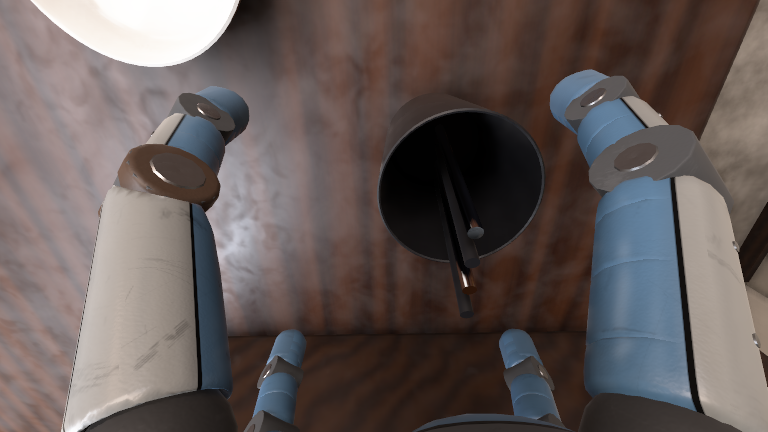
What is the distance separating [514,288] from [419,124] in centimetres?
30.9

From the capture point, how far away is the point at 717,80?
0.271 metres

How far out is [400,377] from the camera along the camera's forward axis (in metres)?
0.362

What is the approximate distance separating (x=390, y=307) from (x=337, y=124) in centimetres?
25.1

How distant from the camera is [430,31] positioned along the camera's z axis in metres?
0.259

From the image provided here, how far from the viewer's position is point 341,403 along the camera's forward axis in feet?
1.108

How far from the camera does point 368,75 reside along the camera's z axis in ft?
0.907

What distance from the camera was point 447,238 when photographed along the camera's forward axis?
0.210 m

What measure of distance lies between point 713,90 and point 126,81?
55.6 centimetres

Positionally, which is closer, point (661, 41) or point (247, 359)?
point (661, 41)

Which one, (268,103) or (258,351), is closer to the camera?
(268,103)

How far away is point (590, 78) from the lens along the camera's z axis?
111mm

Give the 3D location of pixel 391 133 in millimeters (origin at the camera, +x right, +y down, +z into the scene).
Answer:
(6, -61, 216)

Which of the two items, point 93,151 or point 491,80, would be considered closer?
point 491,80

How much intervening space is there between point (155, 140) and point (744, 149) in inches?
76.94

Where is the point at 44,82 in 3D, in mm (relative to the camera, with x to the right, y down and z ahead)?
(-330, -130, 286)

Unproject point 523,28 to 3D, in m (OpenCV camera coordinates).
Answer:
(0.121, -0.163, 0.257)

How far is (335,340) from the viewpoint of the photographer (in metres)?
0.417

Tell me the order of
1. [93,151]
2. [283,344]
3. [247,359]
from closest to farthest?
1. [283,344]
2. [93,151]
3. [247,359]

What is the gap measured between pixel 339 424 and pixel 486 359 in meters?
0.194

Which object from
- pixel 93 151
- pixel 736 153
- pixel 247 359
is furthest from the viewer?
pixel 736 153

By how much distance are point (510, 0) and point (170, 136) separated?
0.924ft

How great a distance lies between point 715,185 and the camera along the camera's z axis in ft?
0.216
